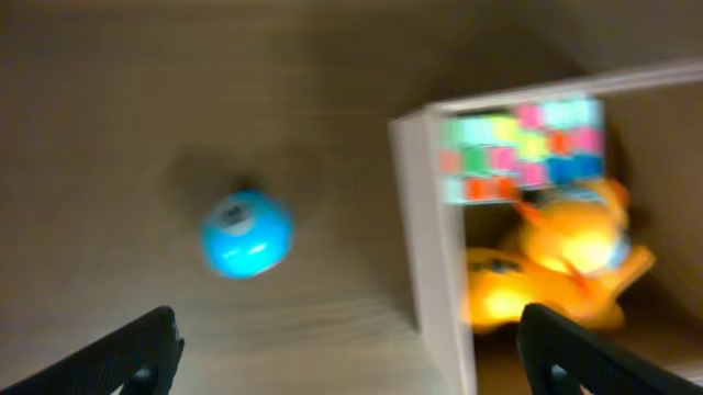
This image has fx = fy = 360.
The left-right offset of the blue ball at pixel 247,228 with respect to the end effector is 6.7 centimeters left.
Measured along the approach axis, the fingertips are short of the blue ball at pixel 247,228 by 12.7 centimeters.
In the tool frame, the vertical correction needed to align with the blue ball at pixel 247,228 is 4.7 centimeters down.
